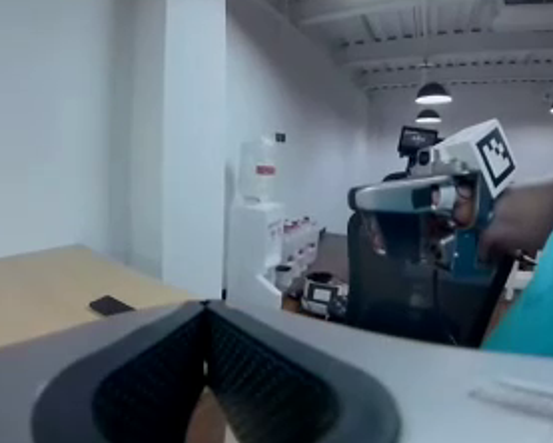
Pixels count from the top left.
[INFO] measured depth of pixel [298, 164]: 3.27 m
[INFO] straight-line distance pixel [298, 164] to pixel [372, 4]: 1.78 m
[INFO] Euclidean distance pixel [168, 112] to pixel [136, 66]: 0.33 m
